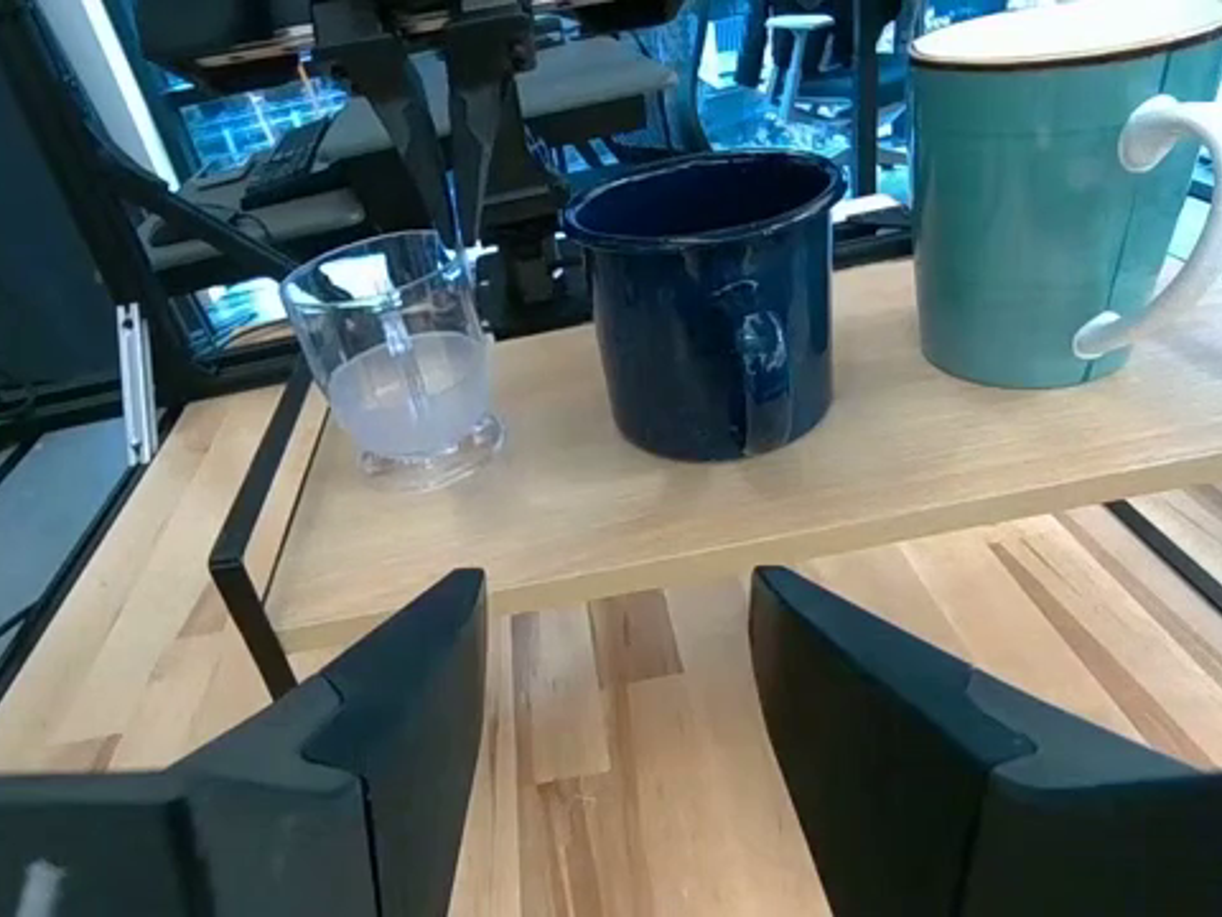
To check whether a tray fits between them, you run a ruler from the glossy black handled mug at <724, 205> toward the teal mug at <1062, 90>. Which way in the picture does it point, right or left? -> Right
Suppose the teal mug at <1062, 90> gets packed so it sits right over the glossy black handled mug at <724, 205>. In the photo, does the teal mug at <1062, 90> move left or right? -> Left
